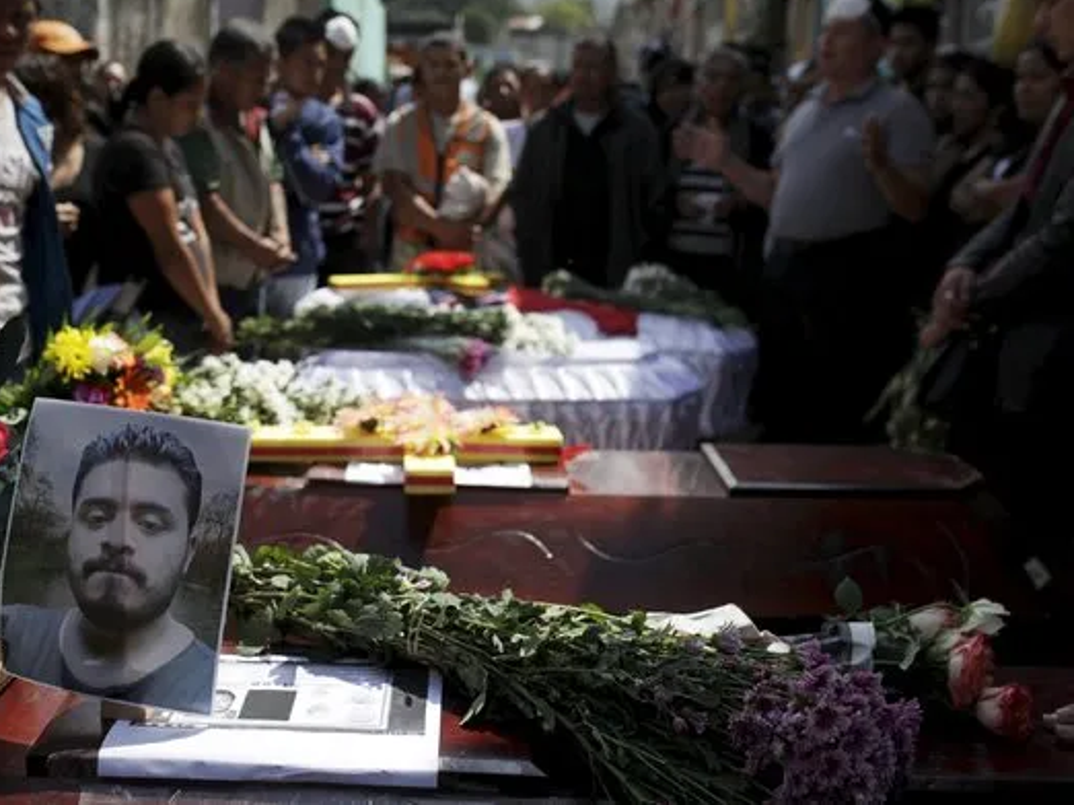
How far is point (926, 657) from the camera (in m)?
1.645
